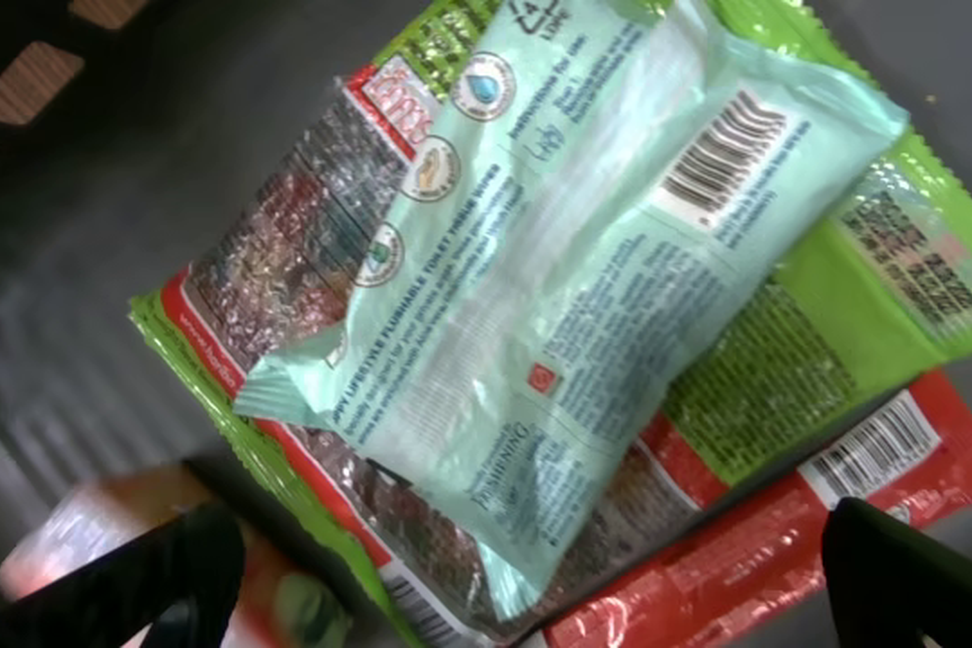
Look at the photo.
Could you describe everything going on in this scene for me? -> Several plastic packets are piled on a dark surface, with a pale mint-green one lying across a bigger green and red one. A shiny red packet with a barcode sits at the lower right, and a blurry item in clear-looking wrapping is at the lower left. Two black gripper fingers poke in from the bottom corners.
how far is the hand from the pale mint-green plastic packet at pixel <571, 308> at the finger tips
In centimeters, please. -> 4.1
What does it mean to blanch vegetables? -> Boil them briefly, then chill in ice water
How much distance separates the camera from the red packet at pixel <778, 544> in centimeters? -> 14.8
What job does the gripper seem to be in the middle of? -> It seems to be reaching in to pick up one of the packets from a pile.
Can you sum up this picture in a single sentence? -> A close view from above of a few colourful plastic packets heaped in a dark container, with black gripper fingers at the bottom corners.
Do I correct left or right to get aligned with the red packet at pixel <778, 544>? -> right
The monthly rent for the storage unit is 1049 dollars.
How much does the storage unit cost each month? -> 1049 dollars
